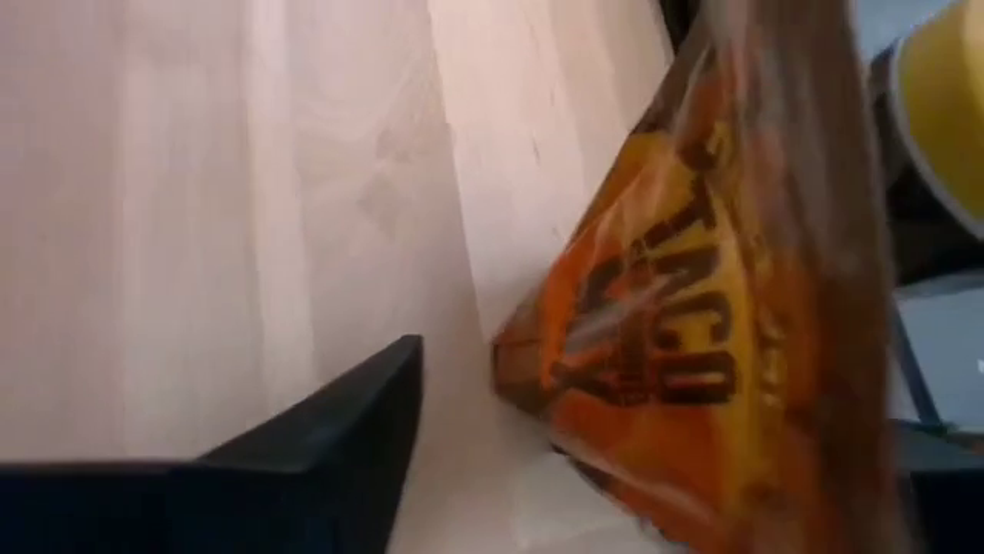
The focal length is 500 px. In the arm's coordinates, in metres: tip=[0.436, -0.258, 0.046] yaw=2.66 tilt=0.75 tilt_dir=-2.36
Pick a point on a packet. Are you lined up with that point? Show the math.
Packet: at (661, 339)
Spot straight below the gripper: (537, 360)
Gap right in the picture ≈ 0.005 m
Gap up in the picture ≈ -0.003 m
Picture right, in the arm's axes = (cos(yaw), sin(yaw)) = (cos(2.66), sin(2.66)) = (-0.886, 0.463)
Picture up, in the arm's axes = (-sin(yaw), cos(yaw)) = (-0.463, -0.886)
Move = gap right × picture right + gap up × picture up = 0.005 × (-0.886, 0.463) + (-0.003) × (-0.463, -0.886) = (-0.003, 0.005) m
Target = tip + move = (0.436, -0.258) + (-0.003, 0.005) = (0.433, -0.253) m
Distance to move = √((-0.003)² + 0.005²) = 0.006 m
Lined up (within 0.02 m)? 0.006 < 0.02, so yes
